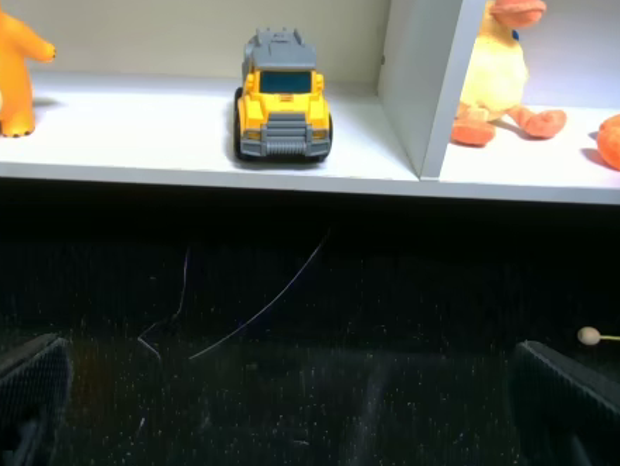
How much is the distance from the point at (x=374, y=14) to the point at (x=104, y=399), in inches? 15.2 inches
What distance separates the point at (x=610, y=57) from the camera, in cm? 42.7 centimetres
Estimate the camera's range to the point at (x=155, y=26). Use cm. 41.9 centimetres
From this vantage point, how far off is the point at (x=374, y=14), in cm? 42.5 centimetres
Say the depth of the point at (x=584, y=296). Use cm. 36.6 centimetres
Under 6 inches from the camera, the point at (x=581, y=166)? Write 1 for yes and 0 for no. 0
